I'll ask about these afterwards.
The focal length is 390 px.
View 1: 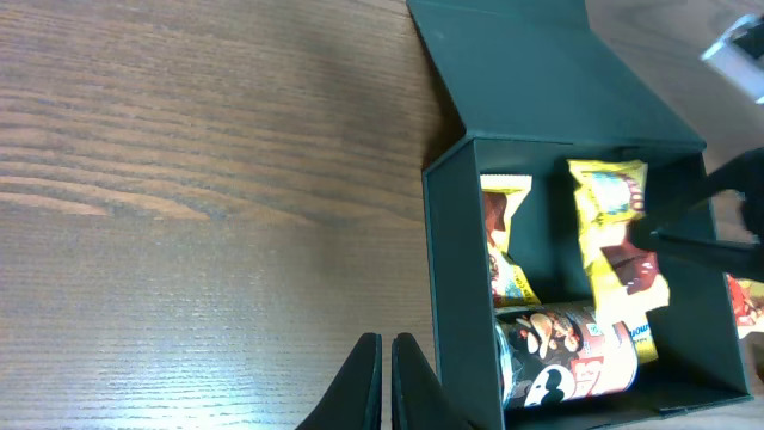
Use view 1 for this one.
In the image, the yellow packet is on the right.
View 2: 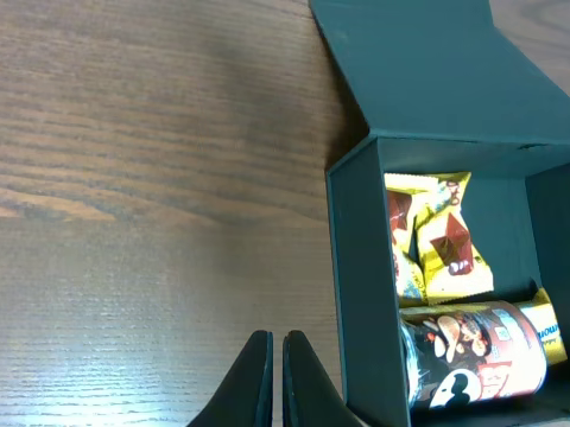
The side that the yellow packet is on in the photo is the right.
